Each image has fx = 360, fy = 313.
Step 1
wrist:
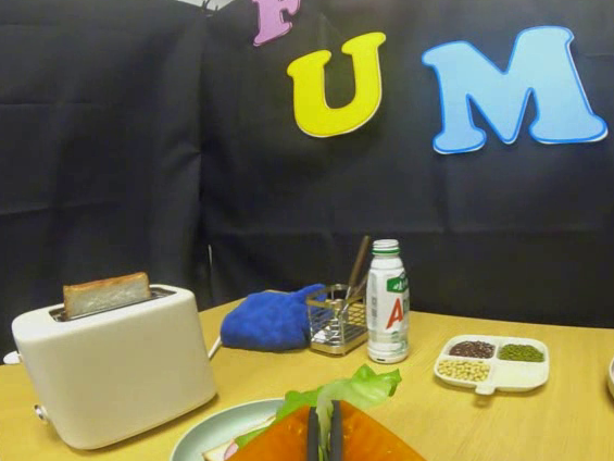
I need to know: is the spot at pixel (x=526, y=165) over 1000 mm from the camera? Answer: No.
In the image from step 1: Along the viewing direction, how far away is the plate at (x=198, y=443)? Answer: About 284 mm.
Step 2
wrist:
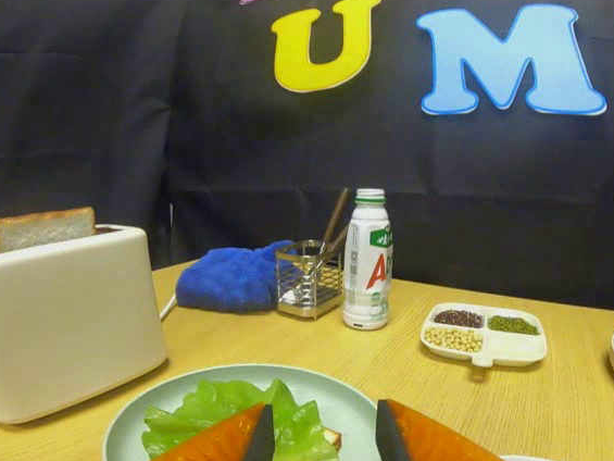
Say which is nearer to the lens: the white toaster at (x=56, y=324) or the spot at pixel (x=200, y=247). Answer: The white toaster at (x=56, y=324).
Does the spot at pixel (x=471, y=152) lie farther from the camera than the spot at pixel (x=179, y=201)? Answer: No.
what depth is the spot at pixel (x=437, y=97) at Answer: About 599 mm.
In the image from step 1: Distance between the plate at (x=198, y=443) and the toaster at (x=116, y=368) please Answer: About 123 mm.
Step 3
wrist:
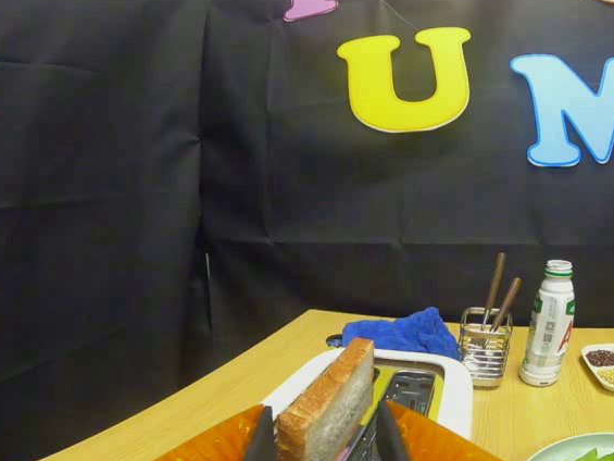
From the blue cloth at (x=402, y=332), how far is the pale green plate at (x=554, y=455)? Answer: About 314 mm.
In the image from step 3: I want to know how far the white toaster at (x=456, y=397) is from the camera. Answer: About 176 mm.
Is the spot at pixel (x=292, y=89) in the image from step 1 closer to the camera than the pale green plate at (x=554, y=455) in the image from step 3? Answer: No.
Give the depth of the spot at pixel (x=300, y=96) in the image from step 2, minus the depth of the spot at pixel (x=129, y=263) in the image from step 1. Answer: -276 mm.
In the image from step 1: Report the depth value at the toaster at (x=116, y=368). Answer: About 303 mm.
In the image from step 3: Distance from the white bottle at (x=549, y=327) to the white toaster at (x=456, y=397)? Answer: About 306 mm.
